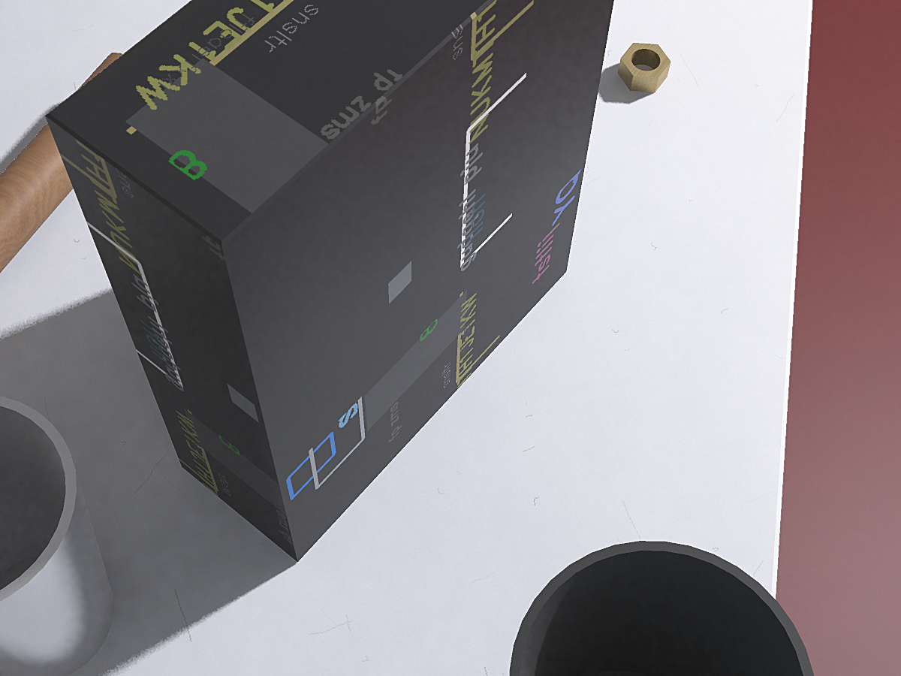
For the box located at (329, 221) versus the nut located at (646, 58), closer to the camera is the box.
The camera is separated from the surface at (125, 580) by 45.9 cm.
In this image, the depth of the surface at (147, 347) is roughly 39.2 cm.
